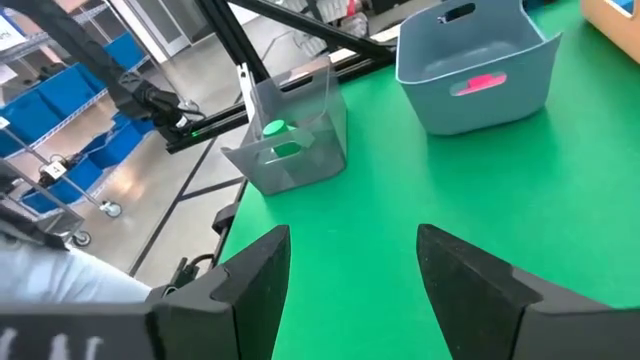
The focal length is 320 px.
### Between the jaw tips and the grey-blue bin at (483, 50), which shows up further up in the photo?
The grey-blue bin at (483, 50).

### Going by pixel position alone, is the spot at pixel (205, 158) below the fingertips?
No.

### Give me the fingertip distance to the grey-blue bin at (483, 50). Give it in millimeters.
Roughly 419 millimeters.

